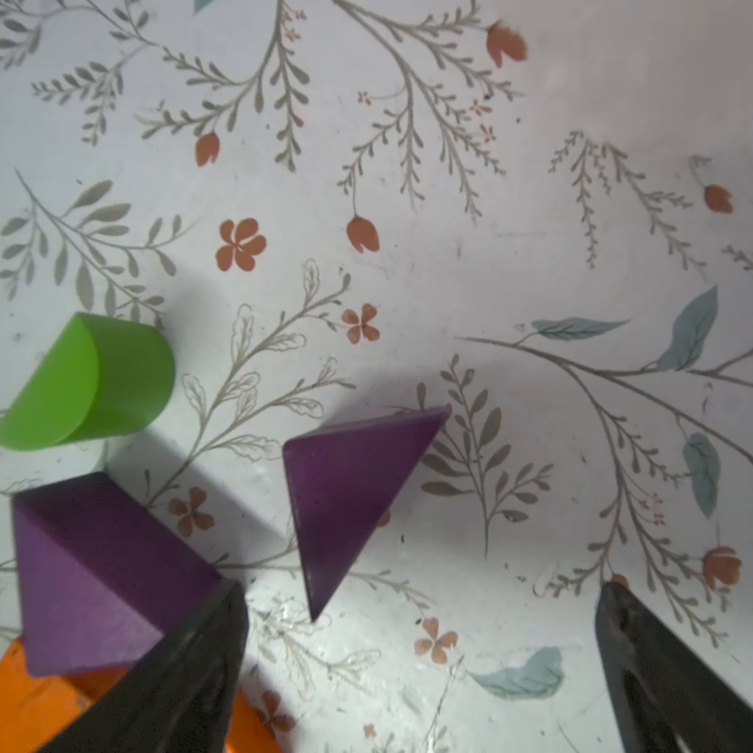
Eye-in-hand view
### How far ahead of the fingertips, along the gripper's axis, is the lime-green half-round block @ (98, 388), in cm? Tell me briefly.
Roughly 3.0 cm ahead of the tips.

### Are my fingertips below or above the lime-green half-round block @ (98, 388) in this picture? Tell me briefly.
In the picture, the fingertips are below the lime-green half-round block @ (98, 388).

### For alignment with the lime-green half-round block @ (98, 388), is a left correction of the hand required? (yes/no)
Yes

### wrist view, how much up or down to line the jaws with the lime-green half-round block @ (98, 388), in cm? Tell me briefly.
You need 3.6 cm up.

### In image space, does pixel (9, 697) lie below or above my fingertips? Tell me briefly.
Pixel (9, 697) appears below the fingertips in the shot.

